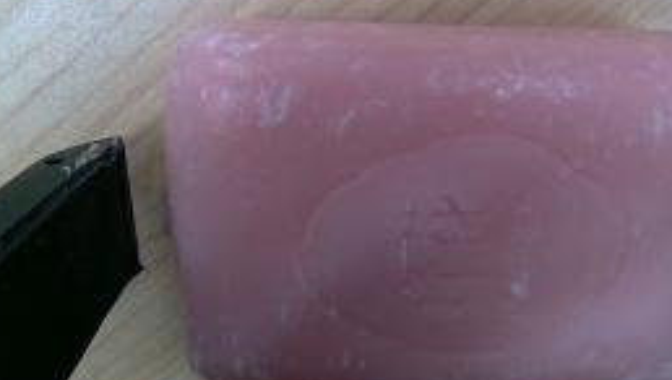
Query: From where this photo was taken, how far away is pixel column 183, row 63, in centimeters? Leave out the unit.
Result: 6.0
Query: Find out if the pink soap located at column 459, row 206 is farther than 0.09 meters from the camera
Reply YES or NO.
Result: NO.
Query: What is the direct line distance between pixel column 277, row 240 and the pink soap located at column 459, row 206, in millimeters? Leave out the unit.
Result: 21
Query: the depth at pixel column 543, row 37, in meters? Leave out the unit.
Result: 0.061
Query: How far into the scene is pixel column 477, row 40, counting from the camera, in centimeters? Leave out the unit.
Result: 6.0
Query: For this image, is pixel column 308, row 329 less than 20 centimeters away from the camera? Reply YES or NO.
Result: YES.
